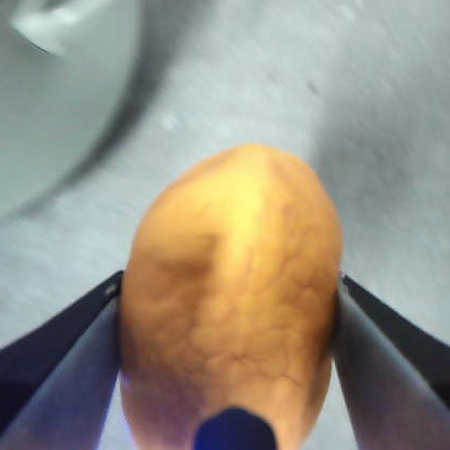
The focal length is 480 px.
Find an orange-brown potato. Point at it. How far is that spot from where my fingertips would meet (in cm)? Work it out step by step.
Where the fingertips would meet: pixel (227, 283), depth ≈ 13.4 cm
Orange-brown potato: pixel (233, 271), depth ≈ 9.6 cm
Ahead = object depth − fingertip depth = 9.6 − 13.4 = -3.8 cm
Right of the fingertips ≈ 0.1 cm
Down from the fingertips ≈ -1.0 cm
Straight-line distance = √(ahead² + right² + down²) = √((-3.8)² + 0.1² + (-1.0)²) = 3.9 cm
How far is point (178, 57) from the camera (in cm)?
30.0
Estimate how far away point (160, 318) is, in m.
0.099
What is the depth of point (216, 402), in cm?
9.0
